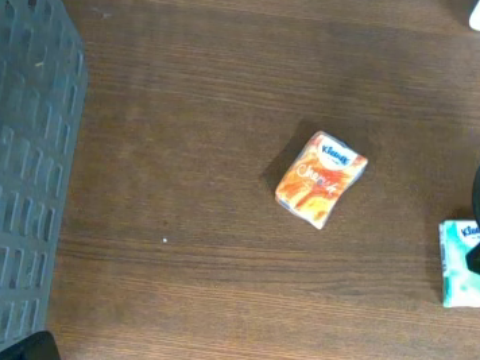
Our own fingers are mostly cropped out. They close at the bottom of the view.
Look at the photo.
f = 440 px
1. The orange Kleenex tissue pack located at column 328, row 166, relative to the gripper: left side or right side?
Confirmed: right.
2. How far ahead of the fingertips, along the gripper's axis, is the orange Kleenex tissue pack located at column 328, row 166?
Around 30.1 cm to go.
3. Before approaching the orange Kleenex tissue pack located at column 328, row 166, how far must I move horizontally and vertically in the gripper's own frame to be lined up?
Move the gripper 4.4 cm right and 7.6 cm down.
